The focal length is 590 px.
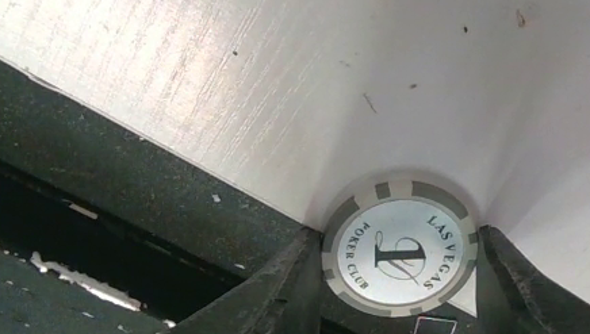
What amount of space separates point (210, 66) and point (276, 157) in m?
0.025

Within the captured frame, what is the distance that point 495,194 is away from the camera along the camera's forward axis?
138 mm

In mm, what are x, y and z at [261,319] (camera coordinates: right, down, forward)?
(-5, 23, 89)

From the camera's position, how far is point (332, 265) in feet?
0.481

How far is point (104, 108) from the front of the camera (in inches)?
5.25

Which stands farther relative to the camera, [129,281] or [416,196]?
[129,281]

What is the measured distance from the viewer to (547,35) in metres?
0.119

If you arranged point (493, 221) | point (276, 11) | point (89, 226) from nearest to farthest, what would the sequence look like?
1. point (276, 11)
2. point (493, 221)
3. point (89, 226)

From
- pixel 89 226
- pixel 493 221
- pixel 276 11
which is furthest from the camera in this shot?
pixel 89 226

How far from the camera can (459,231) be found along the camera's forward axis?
0.141m

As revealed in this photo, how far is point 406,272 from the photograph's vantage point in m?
0.147

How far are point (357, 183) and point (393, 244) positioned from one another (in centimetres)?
1.9

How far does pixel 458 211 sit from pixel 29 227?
0.342 feet

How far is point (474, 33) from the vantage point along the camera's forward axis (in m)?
0.120

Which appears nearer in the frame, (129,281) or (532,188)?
(532,188)

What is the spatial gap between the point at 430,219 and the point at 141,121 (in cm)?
7.0

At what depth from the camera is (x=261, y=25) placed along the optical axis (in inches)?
4.83

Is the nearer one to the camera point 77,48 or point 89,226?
point 77,48

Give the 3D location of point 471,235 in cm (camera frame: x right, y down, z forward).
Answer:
(4.4, 1.7, 14.2)

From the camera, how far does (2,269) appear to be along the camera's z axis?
0.152m

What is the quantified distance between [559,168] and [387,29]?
5.5 centimetres

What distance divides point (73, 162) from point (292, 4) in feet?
0.238

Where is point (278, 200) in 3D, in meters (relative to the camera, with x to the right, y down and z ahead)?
(-0.003, 0.008, 0.141)
